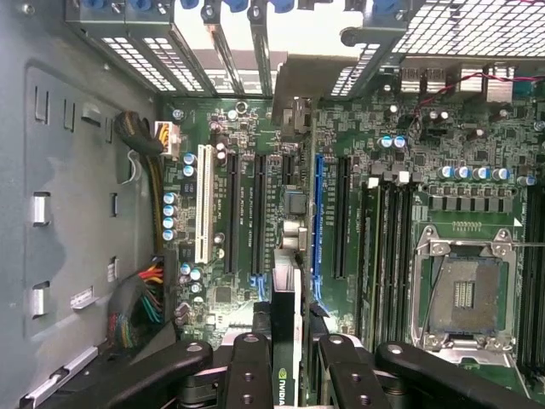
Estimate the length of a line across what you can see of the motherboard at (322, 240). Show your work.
Real size ≈ 26.1 cm
Edge pixels: (165, 239), (523, 243)
Size in pixels = √((523 − 165)² + (243 − 239)²) = 358 px
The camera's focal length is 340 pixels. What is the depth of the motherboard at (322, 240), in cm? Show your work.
Depth = focal length × real size / size in pixels = 340 × 26.1 / 358 = 24.8 cm
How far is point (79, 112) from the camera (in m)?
0.16
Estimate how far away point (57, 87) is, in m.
0.14
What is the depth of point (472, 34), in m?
0.18
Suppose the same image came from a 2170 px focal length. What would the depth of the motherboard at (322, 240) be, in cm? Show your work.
Depth = focal length × real size / size in pixels = 2170 × 26.1 / 358 = 158.2 cm
